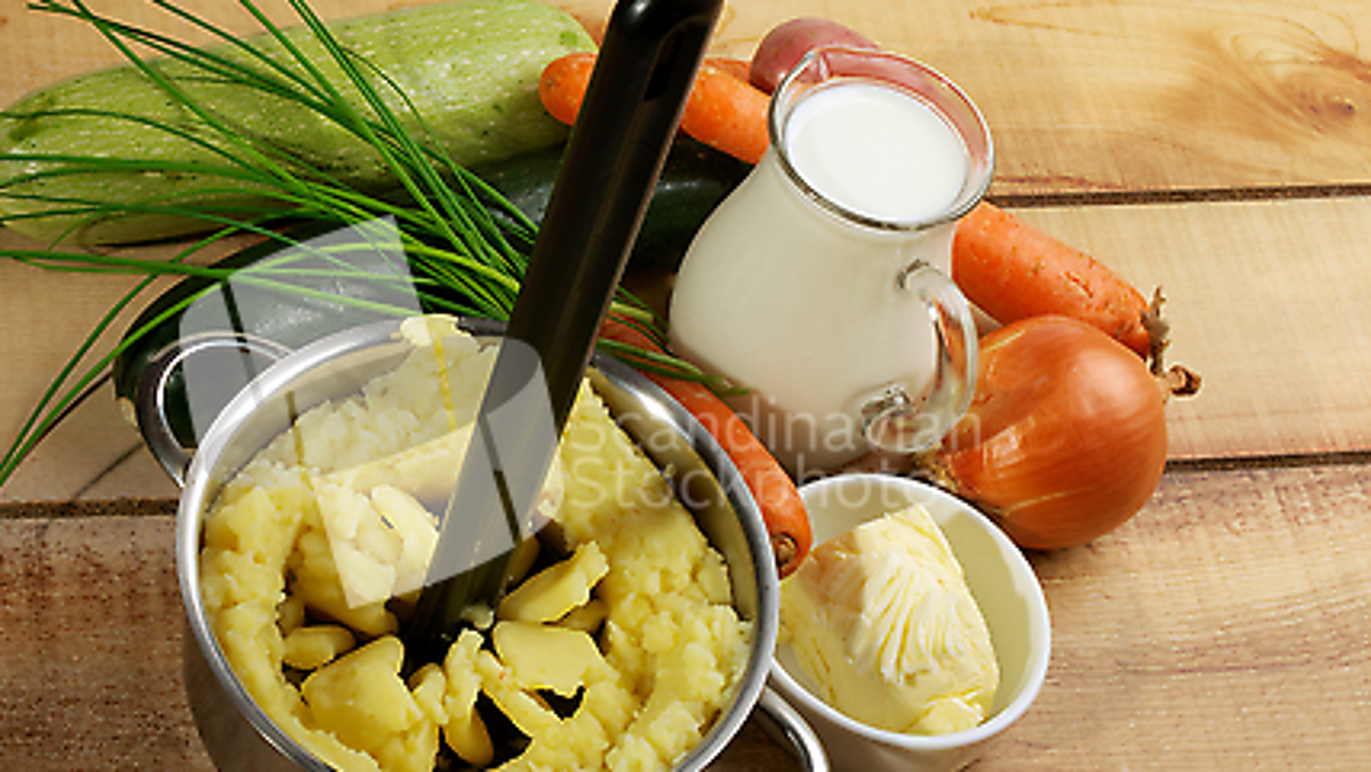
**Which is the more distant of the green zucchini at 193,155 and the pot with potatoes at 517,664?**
Between the green zucchini at 193,155 and the pot with potatoes at 517,664, the greater distance from the camera belongs to the green zucchini.

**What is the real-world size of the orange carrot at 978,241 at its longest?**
The real-world length of the orange carrot at 978,241 comes to approximately 9.4 inches.

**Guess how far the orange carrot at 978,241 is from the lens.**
The camera is separated from the orange carrot at 978,241 by 31.3 inches.

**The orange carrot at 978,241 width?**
To grasp the orange carrot at 978,241, the gripper must open about 1.1 inches.

